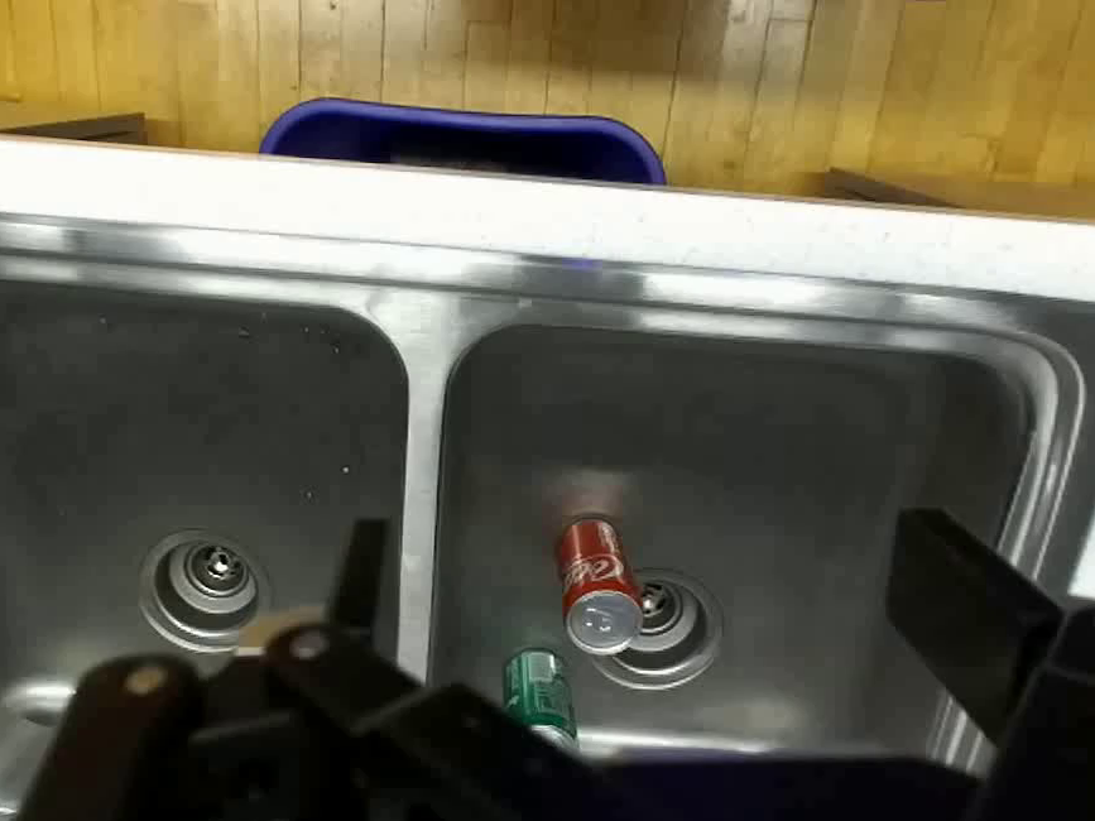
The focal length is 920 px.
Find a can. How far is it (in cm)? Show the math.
Location: (598, 582)
Edge pixels: (562, 592), (634, 580)
Size in pixels = √((634 − 562)² + (592 − 580)²) = 73 px
True size ≈ 5.1 cm
Depth = focal length × true size / size in pixels = 920 × 5.1 / 73 = 64.3 cm
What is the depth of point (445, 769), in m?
0.086
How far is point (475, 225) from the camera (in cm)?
52.5
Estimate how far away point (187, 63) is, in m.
1.313
